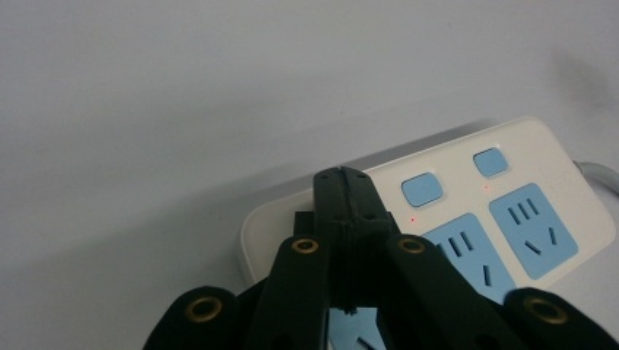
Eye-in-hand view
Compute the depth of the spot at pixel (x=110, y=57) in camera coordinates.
That's 0.149 m.

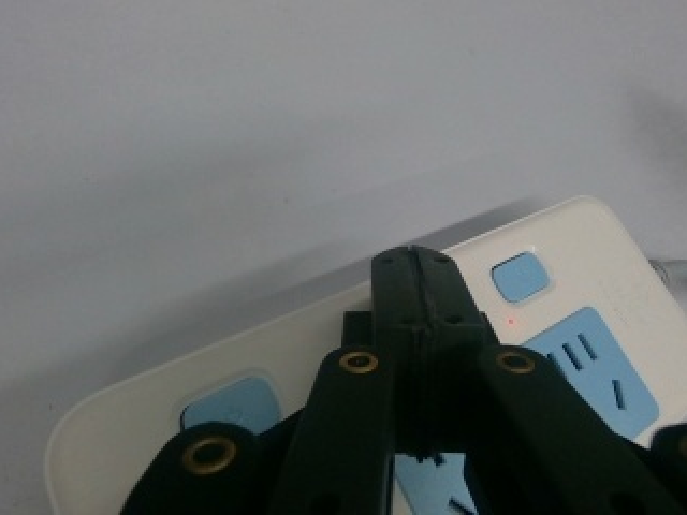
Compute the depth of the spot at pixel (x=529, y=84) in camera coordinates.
That's 0.213 m.

